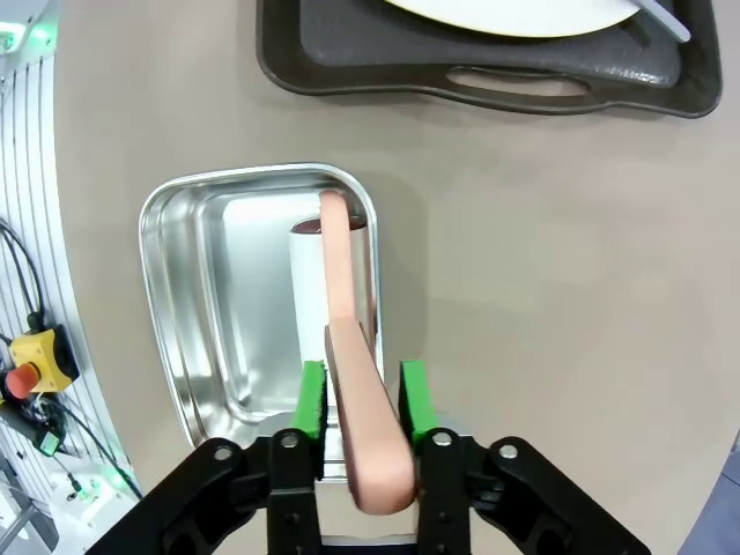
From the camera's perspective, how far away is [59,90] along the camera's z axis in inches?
9.11

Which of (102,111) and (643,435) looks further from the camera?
(643,435)

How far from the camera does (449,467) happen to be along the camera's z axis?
9.3cm

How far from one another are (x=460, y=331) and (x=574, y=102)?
15.5cm

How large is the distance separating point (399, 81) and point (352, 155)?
0.177 ft

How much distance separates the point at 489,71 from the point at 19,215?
58.5 centimetres

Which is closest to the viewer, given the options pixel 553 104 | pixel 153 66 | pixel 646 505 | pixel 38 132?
pixel 553 104

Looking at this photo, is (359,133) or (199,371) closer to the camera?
(359,133)

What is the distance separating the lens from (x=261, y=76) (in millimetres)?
226

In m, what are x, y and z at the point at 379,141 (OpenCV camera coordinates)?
(0.005, -0.084, 0.234)

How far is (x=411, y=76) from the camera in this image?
0.673 feet

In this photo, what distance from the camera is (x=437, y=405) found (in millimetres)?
281

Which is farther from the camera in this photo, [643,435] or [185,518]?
[643,435]

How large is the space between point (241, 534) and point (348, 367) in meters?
0.310

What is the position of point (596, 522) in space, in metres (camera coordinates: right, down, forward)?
(0.049, 0.052, 0.072)

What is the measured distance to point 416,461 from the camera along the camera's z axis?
10.3 cm

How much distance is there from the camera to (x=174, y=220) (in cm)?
22.3

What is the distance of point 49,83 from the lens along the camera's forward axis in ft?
1.201

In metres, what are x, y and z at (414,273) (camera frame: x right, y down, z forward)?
(0.026, -0.007, 0.255)

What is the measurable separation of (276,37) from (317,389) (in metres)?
0.189

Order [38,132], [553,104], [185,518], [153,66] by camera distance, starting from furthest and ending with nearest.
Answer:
1. [38,132]
2. [153,66]
3. [553,104]
4. [185,518]

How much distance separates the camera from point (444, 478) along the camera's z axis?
90 millimetres

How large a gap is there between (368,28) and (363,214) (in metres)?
0.115
